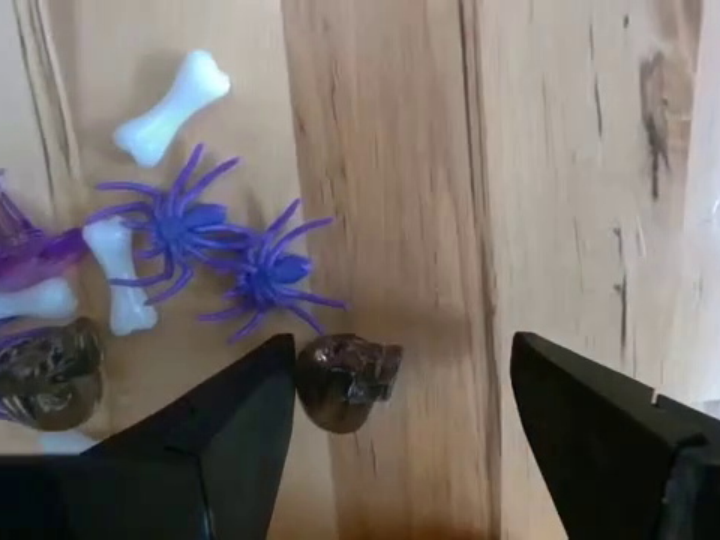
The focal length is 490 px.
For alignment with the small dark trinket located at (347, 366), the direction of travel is left.
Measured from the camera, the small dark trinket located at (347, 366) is 104 mm away.
